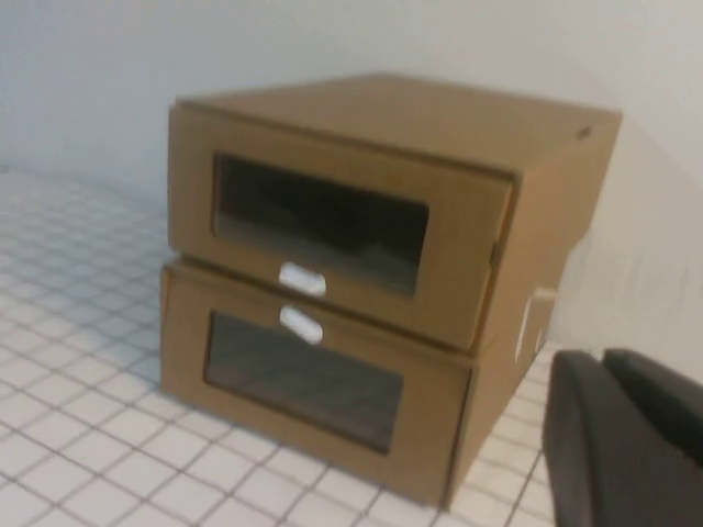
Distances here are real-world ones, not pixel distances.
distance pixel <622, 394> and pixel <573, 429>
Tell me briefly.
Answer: Estimated: 0.9 centimeters.
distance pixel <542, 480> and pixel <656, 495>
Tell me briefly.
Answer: Estimated: 51.4 centimeters.
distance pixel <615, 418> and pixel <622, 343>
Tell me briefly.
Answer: Estimated: 71.9 centimeters.
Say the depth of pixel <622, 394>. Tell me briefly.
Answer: It's roughly 9.6 centimeters from the lens.
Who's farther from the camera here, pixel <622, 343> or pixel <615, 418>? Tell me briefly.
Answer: Pixel <622, 343>, it's more distant.
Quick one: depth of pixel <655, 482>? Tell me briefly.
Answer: It's 7.4 centimeters away.
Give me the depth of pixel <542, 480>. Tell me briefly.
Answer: It's 54.6 centimeters away.
